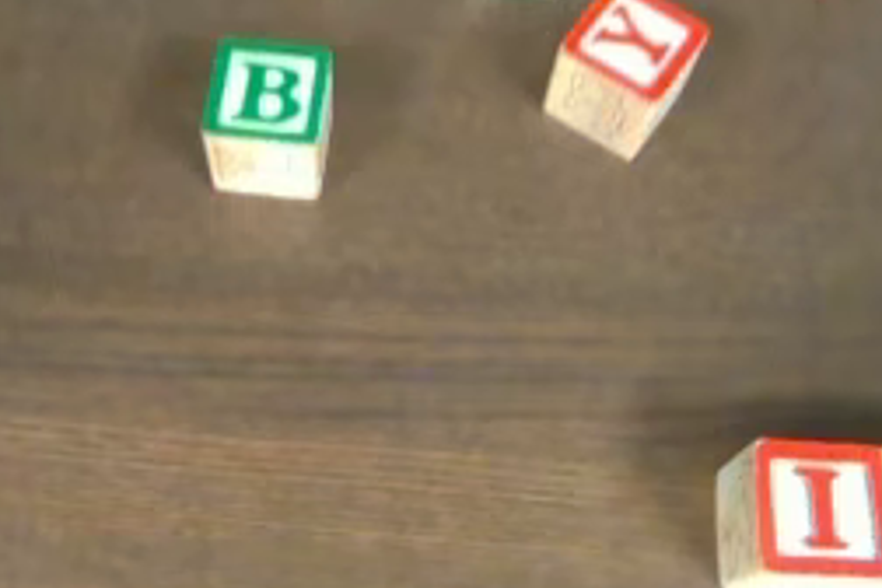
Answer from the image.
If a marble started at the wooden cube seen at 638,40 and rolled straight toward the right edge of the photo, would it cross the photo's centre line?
No.
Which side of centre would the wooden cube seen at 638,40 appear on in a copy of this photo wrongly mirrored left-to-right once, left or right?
Left.
